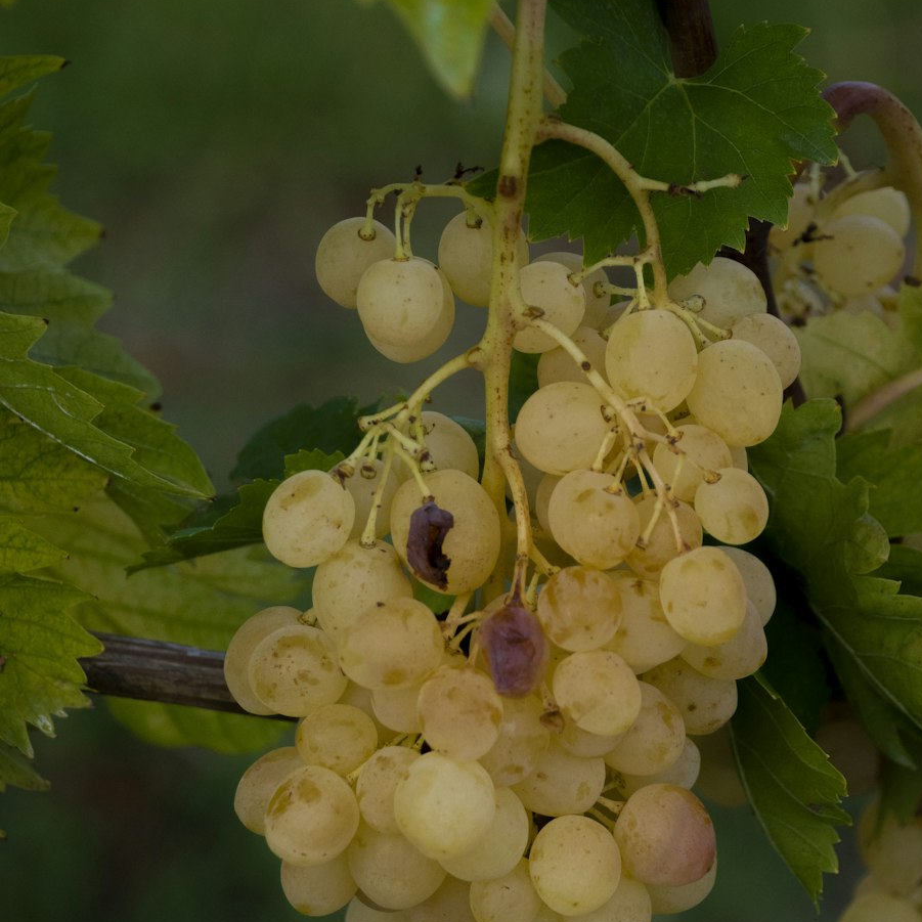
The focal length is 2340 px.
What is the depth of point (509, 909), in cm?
35.7
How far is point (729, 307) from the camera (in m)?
0.372
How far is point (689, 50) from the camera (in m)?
0.394
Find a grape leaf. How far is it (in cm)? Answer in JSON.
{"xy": [861, 600], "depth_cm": 39.4}
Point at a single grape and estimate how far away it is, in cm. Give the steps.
Position in the image: (463, 532)
Opposite edges: (414, 479), (487, 578)
Size in pixels = √((487 - 414)² + (578 - 479)²) = 123 px
Physical size ≈ 1.8 cm
Distance from the camera = focal length × physical size / size in pixels = 2340 × 1.8 / 123 = 34.2 cm
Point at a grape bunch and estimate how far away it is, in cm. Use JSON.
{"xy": [531, 632], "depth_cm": 33.5}
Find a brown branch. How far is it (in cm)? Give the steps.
Position in the image: (159, 673)
Opposite edges: (83, 660), (249, 715)
Size in pixels = √((249 - 83)² + (715 - 660)²) = 175 px
Physical size ≈ 3.0 cm
Distance from the camera = focal length × physical size / size in pixels = 2340 × 3.0 / 175 = 40.1 cm
